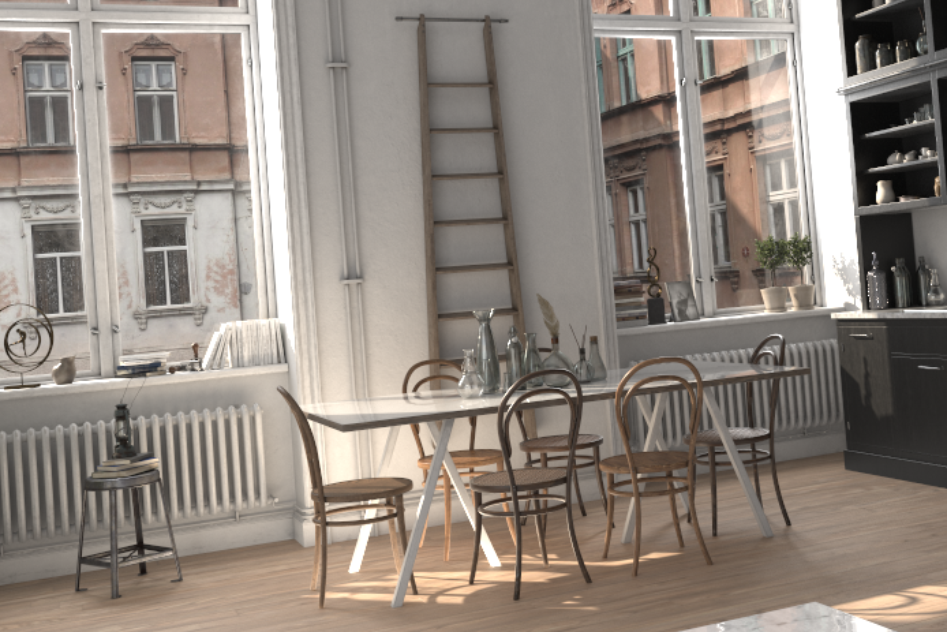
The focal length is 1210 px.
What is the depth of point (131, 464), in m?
5.75
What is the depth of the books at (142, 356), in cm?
634.4
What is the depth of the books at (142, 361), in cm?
631.7
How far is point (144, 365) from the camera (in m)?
6.31
